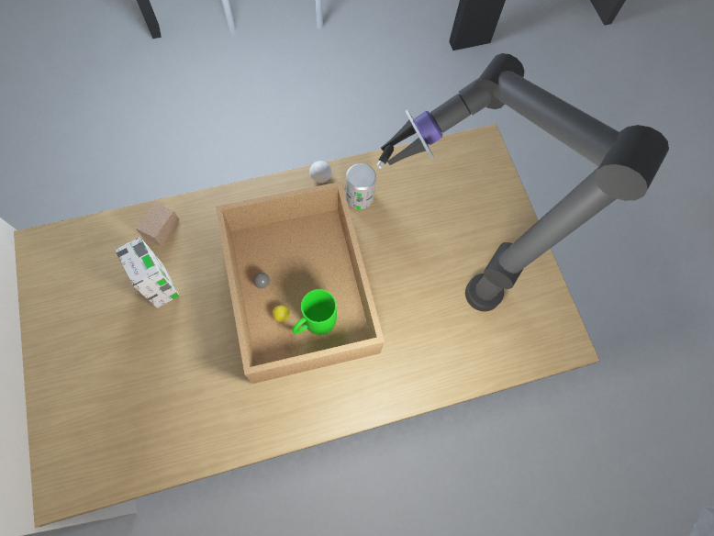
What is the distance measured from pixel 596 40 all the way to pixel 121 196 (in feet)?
7.00

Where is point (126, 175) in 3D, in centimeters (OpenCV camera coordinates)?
(-89.1, -35.6, 208.9)

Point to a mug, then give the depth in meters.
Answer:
(317, 311), 1.288 meters

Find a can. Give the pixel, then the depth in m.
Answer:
[360, 185], 1.296 m

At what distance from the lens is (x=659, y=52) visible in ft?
7.88

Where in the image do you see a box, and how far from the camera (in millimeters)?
(157, 223), 1307 millimeters

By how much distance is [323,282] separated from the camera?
4.328ft

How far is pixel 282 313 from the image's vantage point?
4.094 feet

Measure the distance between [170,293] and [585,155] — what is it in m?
0.93

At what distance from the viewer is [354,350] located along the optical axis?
3.793ft

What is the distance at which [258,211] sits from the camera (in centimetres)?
129.8

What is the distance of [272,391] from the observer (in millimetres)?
1225

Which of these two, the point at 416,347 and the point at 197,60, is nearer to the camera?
the point at 416,347

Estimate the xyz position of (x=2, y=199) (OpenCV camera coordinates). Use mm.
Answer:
(-1333, -257, 2034)

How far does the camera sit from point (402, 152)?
1041mm

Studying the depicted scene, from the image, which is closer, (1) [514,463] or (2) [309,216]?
(2) [309,216]

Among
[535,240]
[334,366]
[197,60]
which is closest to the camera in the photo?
[535,240]

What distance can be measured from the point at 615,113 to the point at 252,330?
1.85m

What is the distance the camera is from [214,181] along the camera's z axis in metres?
2.09

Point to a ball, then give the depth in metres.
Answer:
(320, 172), 1.371 metres

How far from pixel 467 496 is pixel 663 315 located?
980 mm
